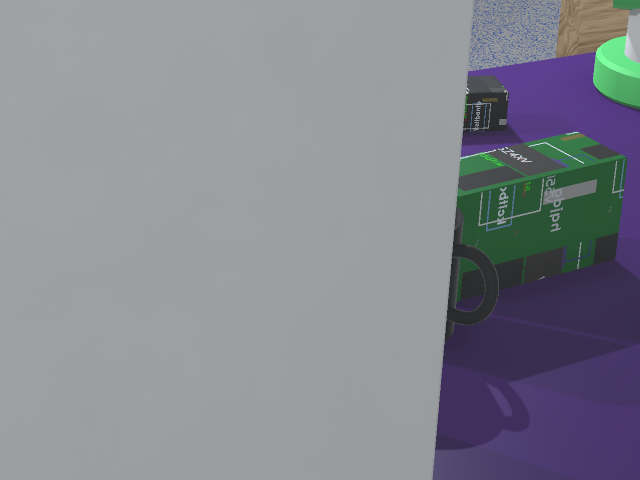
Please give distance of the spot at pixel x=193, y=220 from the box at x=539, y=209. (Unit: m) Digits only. 0.59
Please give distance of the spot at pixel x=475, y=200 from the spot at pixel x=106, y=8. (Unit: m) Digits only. 0.61
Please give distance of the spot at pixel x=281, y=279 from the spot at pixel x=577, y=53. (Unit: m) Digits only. 2.57
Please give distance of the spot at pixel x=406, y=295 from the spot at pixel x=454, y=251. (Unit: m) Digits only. 0.36
